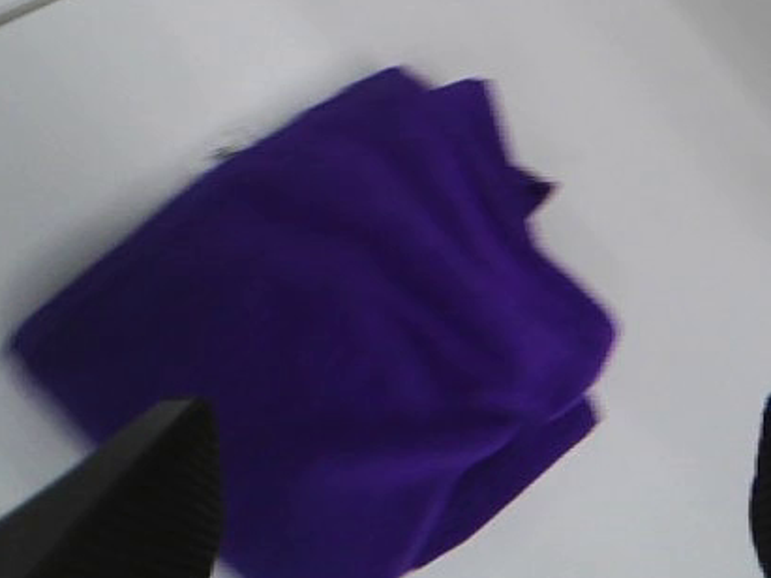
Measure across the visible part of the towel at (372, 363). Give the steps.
Physical span ≈ 15.6 cm
Edge pixels: (204, 173), (502, 509)
Apparent span = √((502 − 204)² + (509 − 173)²) = 449 px
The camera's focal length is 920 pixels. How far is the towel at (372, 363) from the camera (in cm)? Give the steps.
Distance from the camera = focal length × physical span ÷ apparent span = 920 × 15.6 ÷ 449 = 32.0 cm
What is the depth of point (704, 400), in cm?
36.9
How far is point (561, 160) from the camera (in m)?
0.381
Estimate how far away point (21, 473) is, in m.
0.285
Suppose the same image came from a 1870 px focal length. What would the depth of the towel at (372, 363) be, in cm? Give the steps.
Distance from the camera = focal length × physical span ÷ apparent span = 1870 × 15.6 ÷ 449 = 65.0 cm
